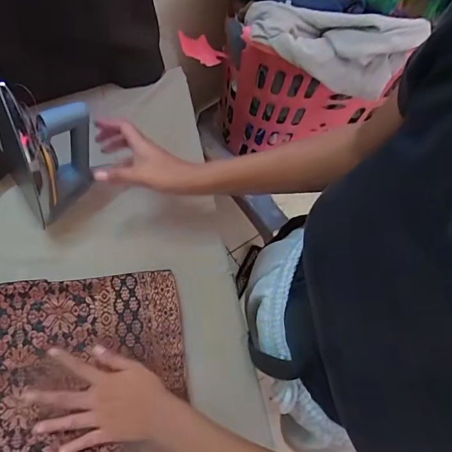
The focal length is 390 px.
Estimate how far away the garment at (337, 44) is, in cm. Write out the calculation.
Endpoints: (244, 13), (429, 36)
Real size ~ 28.7 cm
Size in pixels = sqrt((429 - 244)**2 + (36 - 13)**2) = 186 px
Depth = focal length * real size / size in pixels = 390 * 28.7 / 186 = 60.2 cm
